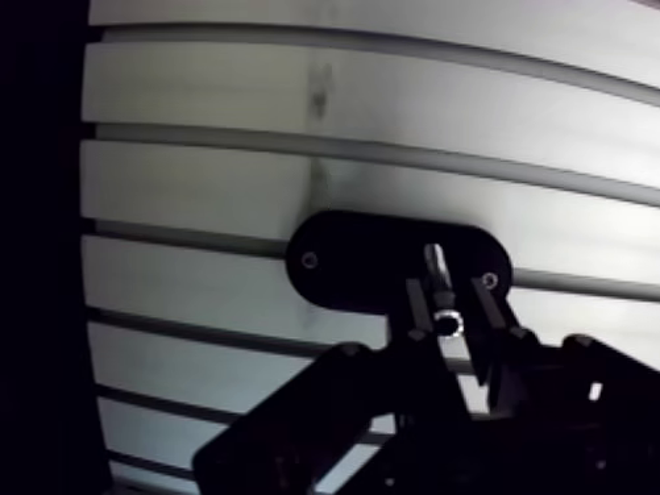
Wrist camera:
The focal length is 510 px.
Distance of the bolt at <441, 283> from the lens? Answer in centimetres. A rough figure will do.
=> approximately 19 centimetres
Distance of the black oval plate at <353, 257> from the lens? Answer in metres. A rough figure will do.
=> approximately 0.22 metres
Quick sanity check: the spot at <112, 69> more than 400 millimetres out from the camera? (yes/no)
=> no
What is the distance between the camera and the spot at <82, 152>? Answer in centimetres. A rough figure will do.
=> approximately 24 centimetres
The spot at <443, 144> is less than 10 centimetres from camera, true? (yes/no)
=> no
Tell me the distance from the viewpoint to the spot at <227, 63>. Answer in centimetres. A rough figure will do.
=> approximately 22 centimetres
